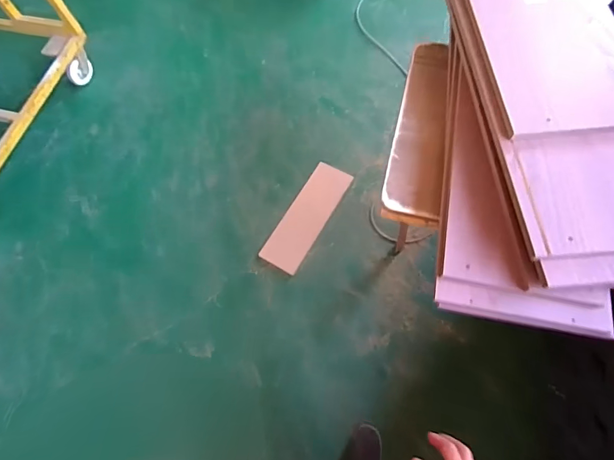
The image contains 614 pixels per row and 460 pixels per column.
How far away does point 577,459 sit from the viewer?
3.367 feet

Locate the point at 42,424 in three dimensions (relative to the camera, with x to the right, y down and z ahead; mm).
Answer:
(-979, 717, 1489)

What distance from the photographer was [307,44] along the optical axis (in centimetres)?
215.2

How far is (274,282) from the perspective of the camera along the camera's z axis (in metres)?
1.583

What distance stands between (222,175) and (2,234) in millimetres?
954

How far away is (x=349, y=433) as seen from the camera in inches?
52.93

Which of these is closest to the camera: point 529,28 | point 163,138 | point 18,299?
point 529,28

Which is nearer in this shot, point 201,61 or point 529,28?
point 529,28

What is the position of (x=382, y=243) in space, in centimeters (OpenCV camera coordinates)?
(31.0, 5.1, 162.8)

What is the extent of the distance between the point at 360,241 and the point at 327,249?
14.0 centimetres

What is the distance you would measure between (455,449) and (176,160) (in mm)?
1608

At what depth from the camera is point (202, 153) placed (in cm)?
182.6

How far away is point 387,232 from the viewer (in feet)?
5.406

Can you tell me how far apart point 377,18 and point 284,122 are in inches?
35.00

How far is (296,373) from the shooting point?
1.427 metres

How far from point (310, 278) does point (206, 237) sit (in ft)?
1.552

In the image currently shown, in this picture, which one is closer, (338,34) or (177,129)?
(177,129)

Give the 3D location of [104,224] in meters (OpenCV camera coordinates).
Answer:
(-0.877, -0.024, 1.715)

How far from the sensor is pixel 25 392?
57.51 inches

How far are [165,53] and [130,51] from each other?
0.183 m

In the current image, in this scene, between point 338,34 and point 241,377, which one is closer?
point 241,377

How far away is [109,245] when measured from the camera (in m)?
1.676

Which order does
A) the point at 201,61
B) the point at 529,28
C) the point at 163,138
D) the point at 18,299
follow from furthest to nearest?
the point at 201,61, the point at 163,138, the point at 18,299, the point at 529,28
